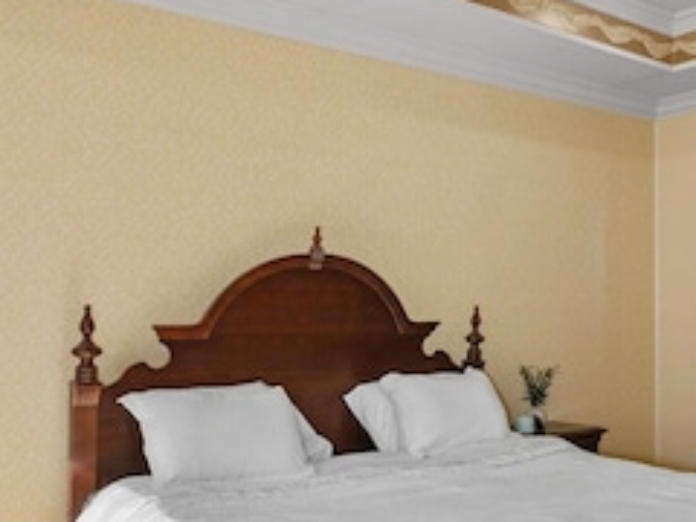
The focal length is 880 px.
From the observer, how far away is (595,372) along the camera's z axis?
17.6 ft

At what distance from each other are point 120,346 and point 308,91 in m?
1.50

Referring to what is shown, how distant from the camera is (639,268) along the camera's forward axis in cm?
567

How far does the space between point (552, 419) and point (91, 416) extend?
268 centimetres

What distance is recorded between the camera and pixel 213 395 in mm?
3749

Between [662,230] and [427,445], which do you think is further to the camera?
[662,230]

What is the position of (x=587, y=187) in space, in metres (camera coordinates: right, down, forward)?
(1.52, -0.46, 5.40)

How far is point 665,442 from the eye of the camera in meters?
5.60

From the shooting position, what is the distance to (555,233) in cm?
525

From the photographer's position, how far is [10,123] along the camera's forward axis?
3.71 metres

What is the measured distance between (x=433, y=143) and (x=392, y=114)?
288 mm

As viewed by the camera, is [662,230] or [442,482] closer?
[442,482]

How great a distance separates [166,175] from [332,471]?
1.46m

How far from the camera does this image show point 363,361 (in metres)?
4.34

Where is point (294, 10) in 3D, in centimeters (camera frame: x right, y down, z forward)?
(-22, -118, 434)

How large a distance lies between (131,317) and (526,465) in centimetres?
177

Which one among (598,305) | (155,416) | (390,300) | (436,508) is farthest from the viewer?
(598,305)

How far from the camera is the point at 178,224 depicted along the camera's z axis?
4.05m

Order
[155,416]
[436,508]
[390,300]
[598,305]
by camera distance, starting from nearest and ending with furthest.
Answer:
1. [436,508]
2. [155,416]
3. [390,300]
4. [598,305]

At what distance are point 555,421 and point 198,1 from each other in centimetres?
294

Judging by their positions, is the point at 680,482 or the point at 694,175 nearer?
the point at 680,482

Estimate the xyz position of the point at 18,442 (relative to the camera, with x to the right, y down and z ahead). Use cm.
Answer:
(-123, 71, 365)

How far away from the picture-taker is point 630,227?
18.5ft
